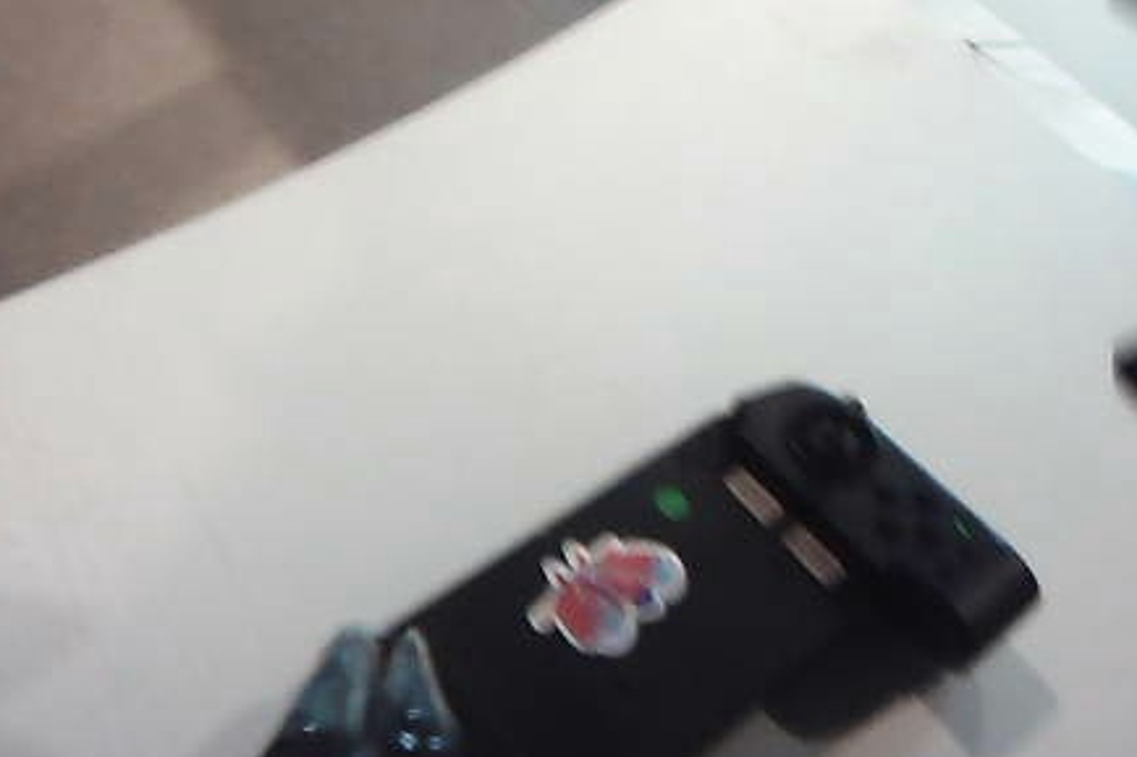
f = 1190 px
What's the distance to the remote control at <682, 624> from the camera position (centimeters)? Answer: Roughly 34.9 centimeters
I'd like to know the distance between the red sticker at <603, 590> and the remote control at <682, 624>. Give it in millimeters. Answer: Roughly 25 millimeters
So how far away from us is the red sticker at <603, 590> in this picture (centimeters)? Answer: Roughly 35.3 centimeters
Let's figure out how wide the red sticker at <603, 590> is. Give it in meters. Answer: Roughly 0.036 meters
